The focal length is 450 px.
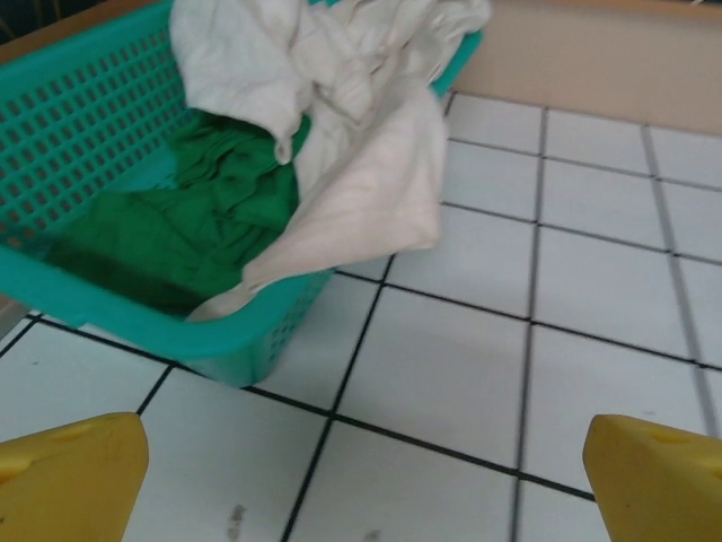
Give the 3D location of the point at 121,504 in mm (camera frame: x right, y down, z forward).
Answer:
(-46, 45, 85)

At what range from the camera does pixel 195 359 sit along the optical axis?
14.9 centimetres

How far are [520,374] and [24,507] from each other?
9.63 inches

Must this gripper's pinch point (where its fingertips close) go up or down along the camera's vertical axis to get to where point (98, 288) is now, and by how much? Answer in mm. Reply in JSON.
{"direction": "up", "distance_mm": 29}

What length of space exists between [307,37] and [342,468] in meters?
0.31

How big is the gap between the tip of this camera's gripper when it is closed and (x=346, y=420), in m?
0.15

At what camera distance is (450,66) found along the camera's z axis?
293mm

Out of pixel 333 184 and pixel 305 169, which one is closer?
pixel 333 184

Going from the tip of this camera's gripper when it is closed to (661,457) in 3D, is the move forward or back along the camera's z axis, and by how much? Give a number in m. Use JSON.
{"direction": "back", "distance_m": 0.021}

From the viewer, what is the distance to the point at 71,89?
30.6 centimetres

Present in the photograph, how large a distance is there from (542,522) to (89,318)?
0.697 feet

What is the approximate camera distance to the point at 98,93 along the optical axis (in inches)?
12.72

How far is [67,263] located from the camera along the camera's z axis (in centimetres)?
29.2

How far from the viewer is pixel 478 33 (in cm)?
33.3

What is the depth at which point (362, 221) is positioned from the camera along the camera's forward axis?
0.621ft

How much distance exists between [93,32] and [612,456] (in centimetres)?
39.1

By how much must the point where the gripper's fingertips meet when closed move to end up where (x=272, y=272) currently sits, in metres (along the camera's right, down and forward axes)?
(-0.034, -0.035, 0.073)

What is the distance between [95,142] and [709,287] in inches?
17.88

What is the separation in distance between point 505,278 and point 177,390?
0.729 feet

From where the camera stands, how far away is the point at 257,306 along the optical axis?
0.521ft

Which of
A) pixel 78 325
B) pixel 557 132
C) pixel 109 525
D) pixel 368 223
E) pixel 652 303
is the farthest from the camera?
pixel 557 132

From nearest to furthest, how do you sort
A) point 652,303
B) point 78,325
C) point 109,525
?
point 109,525, point 78,325, point 652,303

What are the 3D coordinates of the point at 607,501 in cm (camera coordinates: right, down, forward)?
(4.9, 4.5, 8.7)

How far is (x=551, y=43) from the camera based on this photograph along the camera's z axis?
435mm

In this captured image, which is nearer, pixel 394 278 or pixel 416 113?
pixel 416 113

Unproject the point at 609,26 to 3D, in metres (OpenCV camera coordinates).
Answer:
(0.233, -0.230, 0.411)
